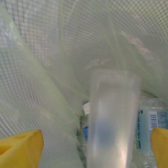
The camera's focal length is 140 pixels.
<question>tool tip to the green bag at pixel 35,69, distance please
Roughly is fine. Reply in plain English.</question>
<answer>About 8cm.</answer>
